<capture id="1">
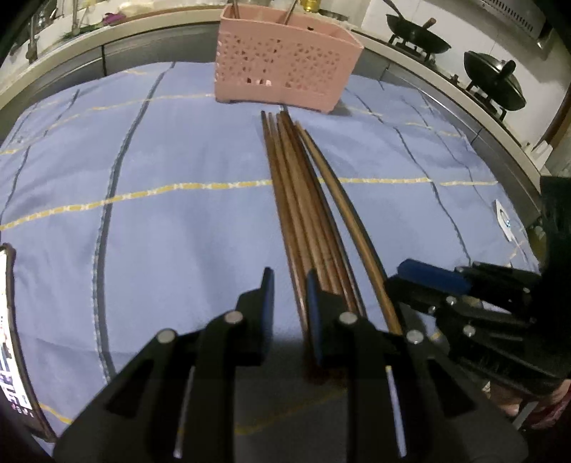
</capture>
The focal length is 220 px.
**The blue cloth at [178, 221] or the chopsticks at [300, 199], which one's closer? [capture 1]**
the blue cloth

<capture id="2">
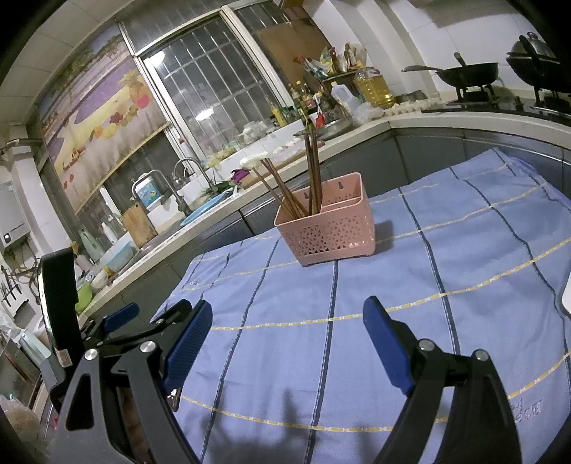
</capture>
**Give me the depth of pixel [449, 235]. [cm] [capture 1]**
19.5 centimeters

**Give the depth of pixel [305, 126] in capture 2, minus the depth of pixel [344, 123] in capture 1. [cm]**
92.8 centimeters

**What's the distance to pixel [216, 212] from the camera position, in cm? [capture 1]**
14.0 centimeters

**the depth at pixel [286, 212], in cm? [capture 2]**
42.4 centimeters

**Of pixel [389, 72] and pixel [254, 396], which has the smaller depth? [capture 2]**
pixel [254, 396]

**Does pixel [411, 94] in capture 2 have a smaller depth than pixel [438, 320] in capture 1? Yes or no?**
no

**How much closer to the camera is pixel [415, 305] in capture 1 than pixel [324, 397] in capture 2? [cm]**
9.8 centimeters

